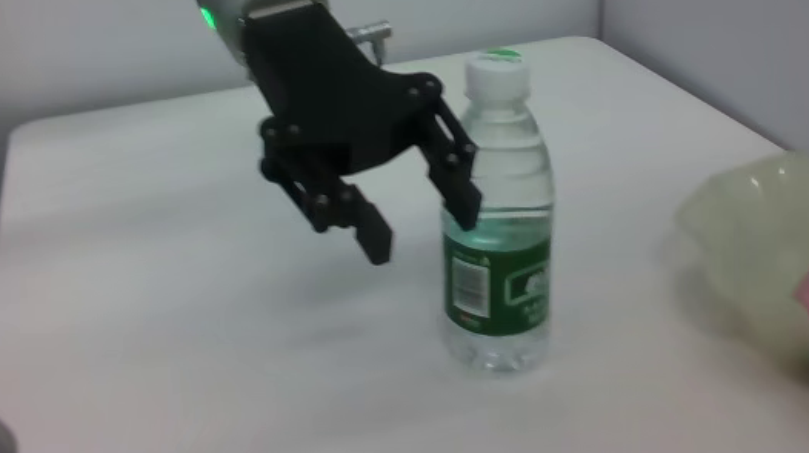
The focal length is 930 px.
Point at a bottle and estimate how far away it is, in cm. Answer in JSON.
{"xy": [496, 261], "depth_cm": 47.9}
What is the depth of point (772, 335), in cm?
49.5
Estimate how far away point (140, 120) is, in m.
0.85
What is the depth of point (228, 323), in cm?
56.4
